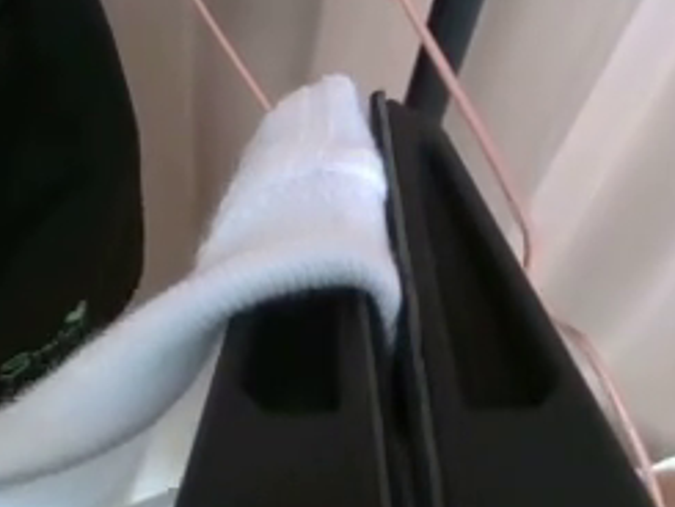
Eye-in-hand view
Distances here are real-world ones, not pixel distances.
* **the point at (571, 84) ↔ the point at (648, 180) distance:** 6.3 inches
* **Euclidean the point at (150, 197)–the point at (152, 28):** 8.8 inches
* **depth of the point at (635, 155):** 32.2 inches
* **the point at (152, 28) depth estimate:** 27.7 inches
* **closest to lens, the point at (373, 50) or the point at (648, 180):** the point at (373, 50)
* **the point at (150, 197) z distance from camera:** 34.8 inches
* **the point at (61, 271) depth estimate:** 26.5 inches
